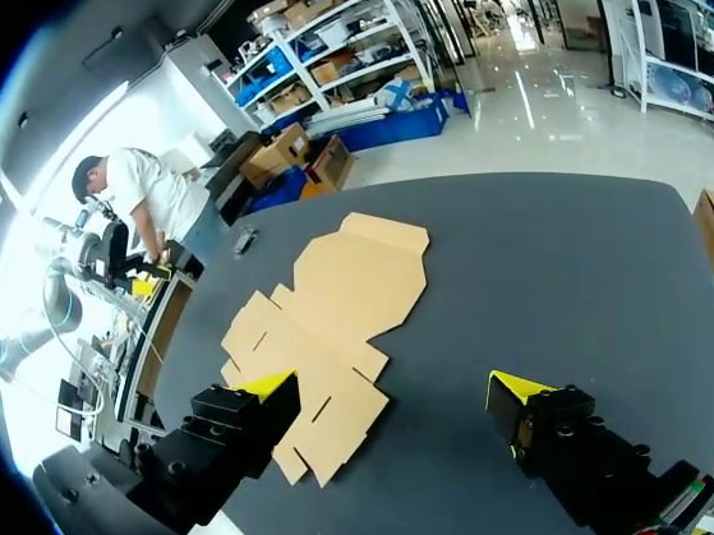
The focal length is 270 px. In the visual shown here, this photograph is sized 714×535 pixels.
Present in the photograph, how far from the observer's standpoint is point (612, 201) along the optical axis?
0.810ft

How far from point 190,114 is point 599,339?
4064 millimetres

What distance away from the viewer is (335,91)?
2.48 metres

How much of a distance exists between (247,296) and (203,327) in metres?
0.18

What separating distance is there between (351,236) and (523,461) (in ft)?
1.43

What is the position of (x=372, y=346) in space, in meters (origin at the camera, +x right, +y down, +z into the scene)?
(0.018, 0.100, 0.330)

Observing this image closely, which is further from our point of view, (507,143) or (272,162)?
(272,162)

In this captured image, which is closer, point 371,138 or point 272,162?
point 272,162

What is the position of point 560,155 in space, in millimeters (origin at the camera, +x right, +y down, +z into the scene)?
(1273, -747, 1249)

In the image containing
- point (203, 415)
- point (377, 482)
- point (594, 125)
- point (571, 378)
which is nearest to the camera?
point (203, 415)

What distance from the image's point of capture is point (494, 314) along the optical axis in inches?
10.63

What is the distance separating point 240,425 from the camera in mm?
69

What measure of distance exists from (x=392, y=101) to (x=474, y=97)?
0.98 meters

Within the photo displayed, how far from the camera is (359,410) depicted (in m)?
0.28

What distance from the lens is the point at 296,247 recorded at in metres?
0.56

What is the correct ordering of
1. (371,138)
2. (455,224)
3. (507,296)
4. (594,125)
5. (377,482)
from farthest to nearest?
1. (371,138)
2. (594,125)
3. (455,224)
4. (507,296)
5. (377,482)

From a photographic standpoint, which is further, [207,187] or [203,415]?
[207,187]

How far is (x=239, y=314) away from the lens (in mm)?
522

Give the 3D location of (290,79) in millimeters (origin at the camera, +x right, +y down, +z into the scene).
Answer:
(-860, -2211, 2557)

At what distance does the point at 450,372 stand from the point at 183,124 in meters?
3.86

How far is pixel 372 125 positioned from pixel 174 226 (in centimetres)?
183.2

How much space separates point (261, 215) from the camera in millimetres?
776

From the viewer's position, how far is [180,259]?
5.460 feet
